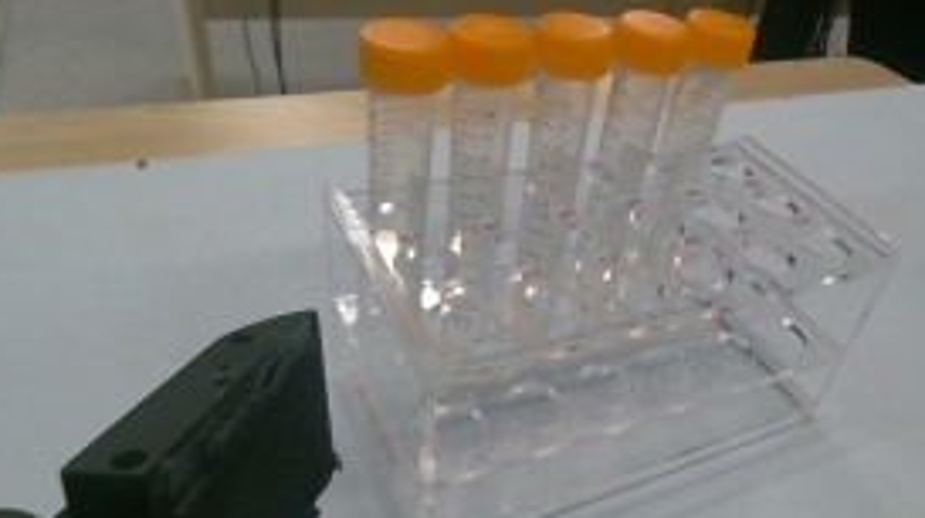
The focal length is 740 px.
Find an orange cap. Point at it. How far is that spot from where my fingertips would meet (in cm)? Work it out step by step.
Where the fingertips would meet: pixel (623, 387), depth ~ 11.4 cm
Orange cap: pixel (401, 42), depth ~ 16.7 cm
Forward = object depth - fingertip depth = 16.7 - 11.4 = 5.3 cm
Right of the fingertips ~ -4.6 cm
Down from the fingertips ~ -7.5 cm
Distance = sqrt(forward**2 + right**2 + down**2) = sqrt(5.3**2 + (-4.6)**2 + (-7.5)**2) = 10.3 cm
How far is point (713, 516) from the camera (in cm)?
23.0
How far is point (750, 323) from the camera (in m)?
0.226
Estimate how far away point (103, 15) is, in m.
2.144
